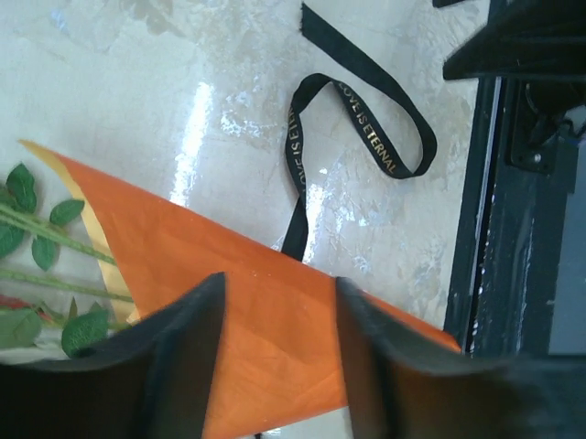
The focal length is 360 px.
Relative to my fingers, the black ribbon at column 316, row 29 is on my right.
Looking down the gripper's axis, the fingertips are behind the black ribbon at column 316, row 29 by 32.5 cm.
